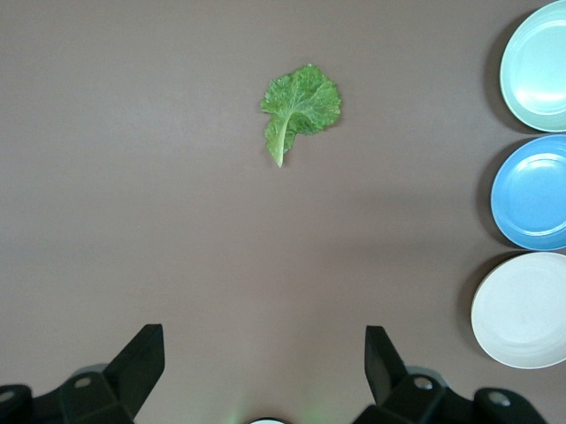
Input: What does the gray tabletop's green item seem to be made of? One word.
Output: Leaf
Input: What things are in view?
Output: Green leaf, three round dishes, black gripper fingers, partial white round object
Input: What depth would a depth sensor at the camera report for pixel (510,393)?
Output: 9.6 cm, roughly.
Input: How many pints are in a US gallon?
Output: There are 8 pints in a US gallon.
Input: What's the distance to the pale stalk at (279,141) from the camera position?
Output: Its depth is about 58.0 cm.
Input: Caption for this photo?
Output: A green leaf lies on a plain surface near a column of three round dishes.
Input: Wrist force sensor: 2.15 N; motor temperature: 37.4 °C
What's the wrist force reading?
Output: The wrist force sensor reads 2.15 N.
